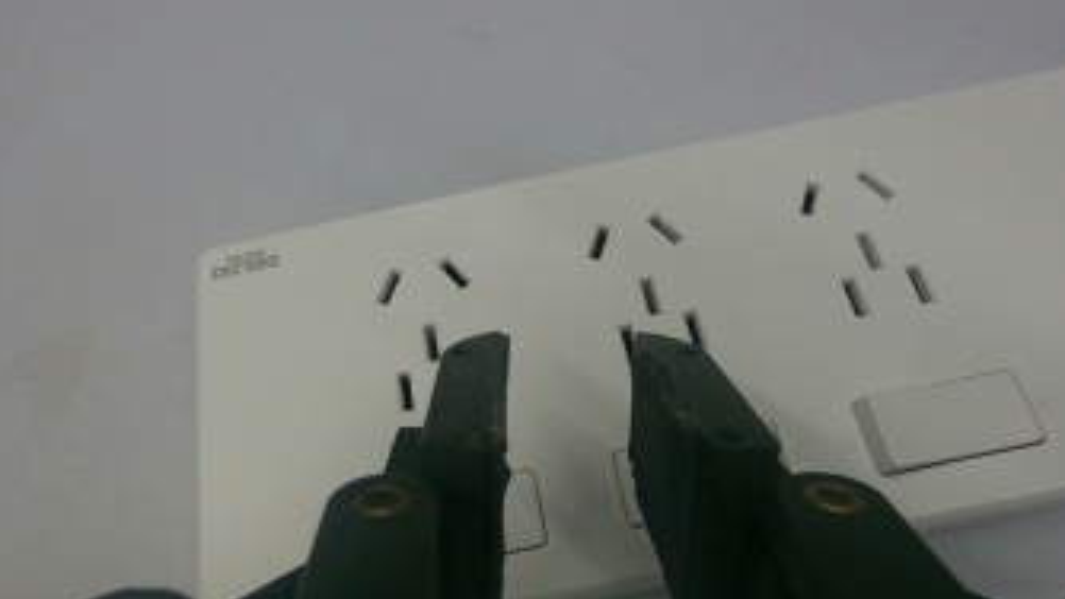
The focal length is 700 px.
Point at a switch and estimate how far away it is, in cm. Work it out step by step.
Position in the image: (964, 418)
Edge pixels: (865, 438), (1027, 404)
Span in the image = √((1027 − 865)² + (438 − 404)²) = 166 px
Real span ≈ 2.9 cm
Depth = focal length × real span ÷ span in the image = 700 × 2.9 ÷ 166 = 12.2 cm
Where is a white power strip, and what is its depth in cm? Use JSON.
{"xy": [910, 256], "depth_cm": 13.4}
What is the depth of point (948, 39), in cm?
18.2
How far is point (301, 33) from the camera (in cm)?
20.8
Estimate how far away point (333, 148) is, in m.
0.19
